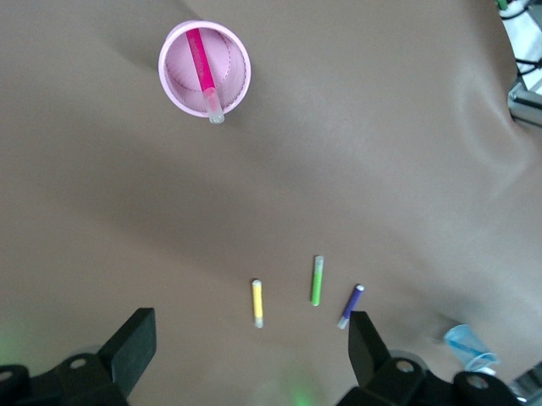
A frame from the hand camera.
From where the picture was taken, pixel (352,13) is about 42.3 centimeters away.
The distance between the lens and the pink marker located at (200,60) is 35.4 centimeters.
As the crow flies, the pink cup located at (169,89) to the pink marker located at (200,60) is 5.5 centimeters.
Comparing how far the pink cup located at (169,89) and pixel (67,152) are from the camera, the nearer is the pink cup located at (169,89).
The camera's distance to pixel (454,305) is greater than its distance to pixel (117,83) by 49.5 centimeters.
